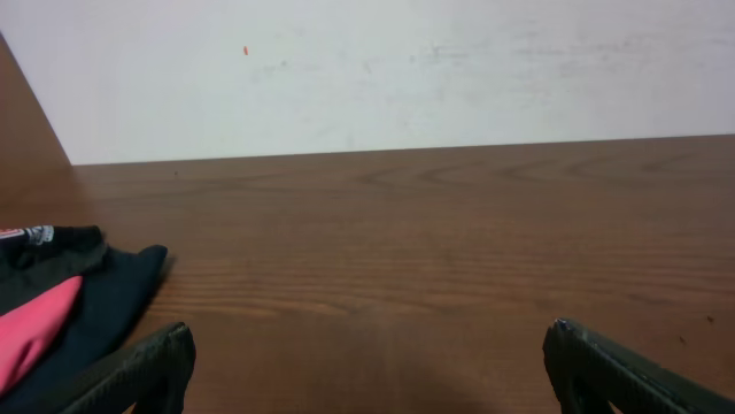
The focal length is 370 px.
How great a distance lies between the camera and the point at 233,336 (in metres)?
0.307

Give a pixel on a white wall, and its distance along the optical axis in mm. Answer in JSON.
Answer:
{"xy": [391, 69], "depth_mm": 557}

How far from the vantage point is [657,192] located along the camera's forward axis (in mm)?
457

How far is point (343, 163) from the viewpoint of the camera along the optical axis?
58.4 cm

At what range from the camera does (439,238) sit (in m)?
0.405

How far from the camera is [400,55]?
0.546 metres

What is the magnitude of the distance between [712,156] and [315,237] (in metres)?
0.572

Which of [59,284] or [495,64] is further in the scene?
[495,64]

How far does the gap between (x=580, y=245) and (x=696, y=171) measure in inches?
10.45

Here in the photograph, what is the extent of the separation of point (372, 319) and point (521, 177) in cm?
31.4

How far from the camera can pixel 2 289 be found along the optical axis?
1.073 ft

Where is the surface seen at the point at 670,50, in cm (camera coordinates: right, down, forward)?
(43.3, -22.8, 53.3)

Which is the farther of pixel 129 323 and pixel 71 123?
pixel 71 123

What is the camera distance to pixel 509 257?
37.1 cm

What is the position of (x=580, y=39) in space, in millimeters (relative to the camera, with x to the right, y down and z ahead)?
(301, -240, 529)

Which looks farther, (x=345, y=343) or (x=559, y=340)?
(x=345, y=343)

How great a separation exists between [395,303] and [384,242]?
91 millimetres

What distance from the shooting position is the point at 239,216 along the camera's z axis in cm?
47.1
